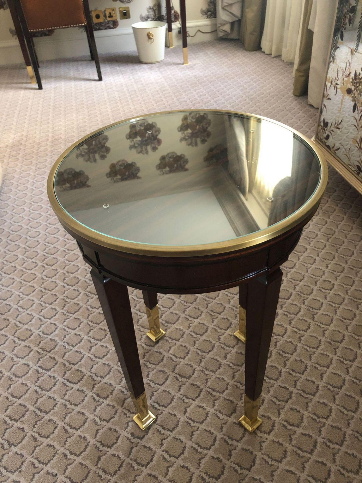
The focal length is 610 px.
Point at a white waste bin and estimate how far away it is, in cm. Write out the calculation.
Pixel: (150, 41)
Endpoints: (147, 22), (152, 63)
Size in pixels = √((152 − 147)² + (63 − 22)²) = 41 px
Physical size ≈ 25.6 cm
Depth = focal length × physical size / size in pixels = 610 × 25.6 / 41 = 380.9 cm
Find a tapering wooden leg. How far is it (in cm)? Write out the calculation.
Pixel: (258, 340)
Endpoints: (249, 430), (266, 274)
Size in pixels = √((266 − 249)² + (430 − 274)²) = 157 px
Physical size ≈ 31.4 cm
Depth = focal length × physical size / size in pixels = 610 × 31.4 / 157 = 122.0 cm
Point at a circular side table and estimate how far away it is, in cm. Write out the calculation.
Pixel: (189, 223)
Endpoints: (144, 428), (197, 112)
Size in pixels = √((197 − 144)² + (428 − 112)²) = 320 px
Physical size ≈ 64.7 cm
Depth = focal length × physical size / size in pixels = 610 × 64.7 / 320 = 123.3 cm
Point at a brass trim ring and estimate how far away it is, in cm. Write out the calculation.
Pixel: (189, 248)
Endpoints: (56, 215), (321, 198)
Size in pixels = √((321 − 56)² + (215 − 198)²) = 266 px
Physical size ≈ 47.3 cm
Depth = focal length × physical size / size in pixels = 610 × 47.3 / 266 = 108.5 cm
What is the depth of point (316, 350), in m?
1.56
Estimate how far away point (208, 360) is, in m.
1.56
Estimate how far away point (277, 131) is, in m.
1.44
